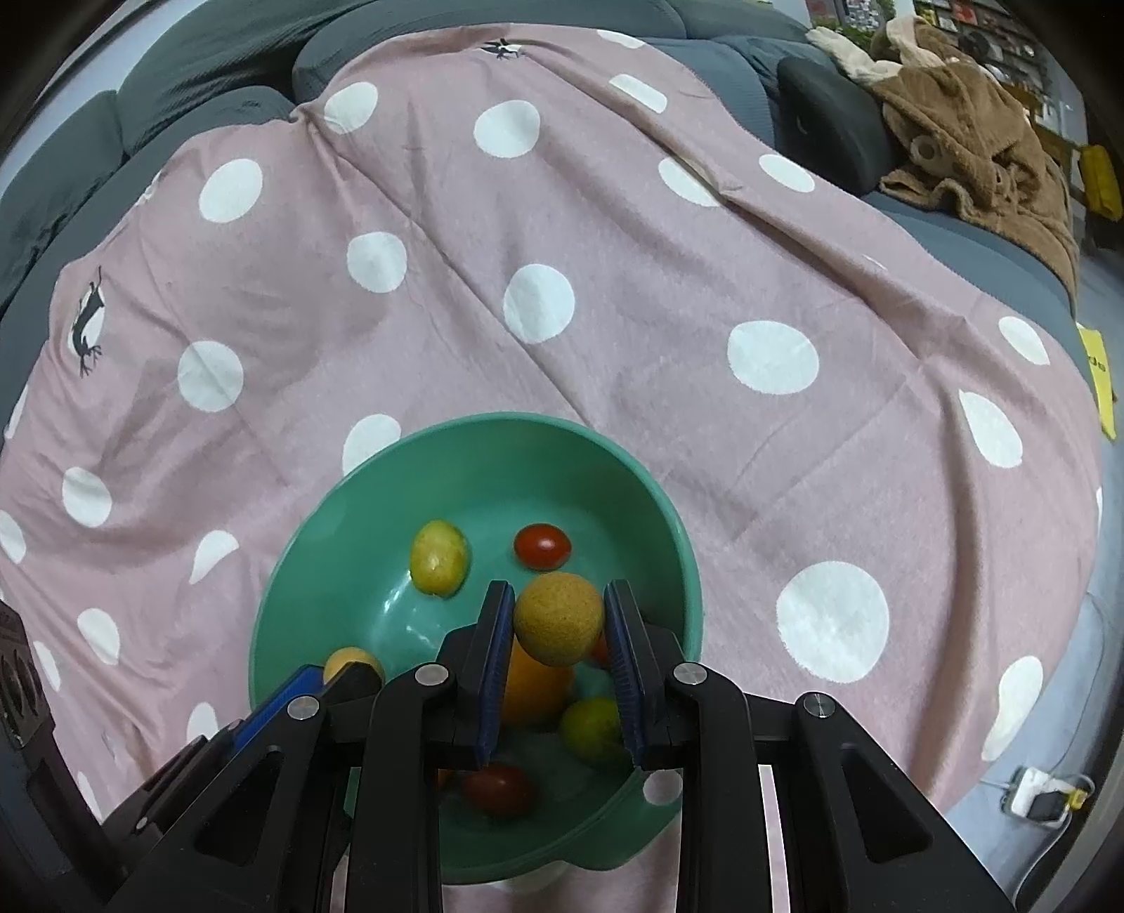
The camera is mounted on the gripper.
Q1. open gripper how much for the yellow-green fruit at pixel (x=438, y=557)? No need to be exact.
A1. 0.03 m

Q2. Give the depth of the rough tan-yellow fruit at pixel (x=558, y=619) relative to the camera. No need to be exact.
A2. 0.11 m

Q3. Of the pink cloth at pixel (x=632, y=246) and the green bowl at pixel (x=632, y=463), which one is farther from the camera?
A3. The pink cloth

